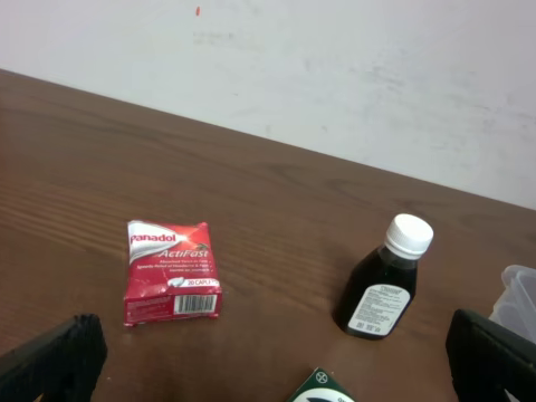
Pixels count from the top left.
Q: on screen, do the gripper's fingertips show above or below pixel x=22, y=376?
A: Above.
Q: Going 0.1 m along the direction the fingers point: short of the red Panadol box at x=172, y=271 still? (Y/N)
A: Y.
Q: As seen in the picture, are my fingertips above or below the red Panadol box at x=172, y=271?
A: Below.
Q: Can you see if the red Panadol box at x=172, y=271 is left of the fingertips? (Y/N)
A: Y.
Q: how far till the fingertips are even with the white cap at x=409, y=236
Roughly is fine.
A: 15 cm.
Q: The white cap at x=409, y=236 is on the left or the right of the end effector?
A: Right.
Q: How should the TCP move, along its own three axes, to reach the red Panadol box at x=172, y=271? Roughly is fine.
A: 7 cm to the left / 10 cm down / 15 cm forward.
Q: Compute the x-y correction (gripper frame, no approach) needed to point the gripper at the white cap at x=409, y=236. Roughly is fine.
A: 10 cm to the right / 6 cm down.
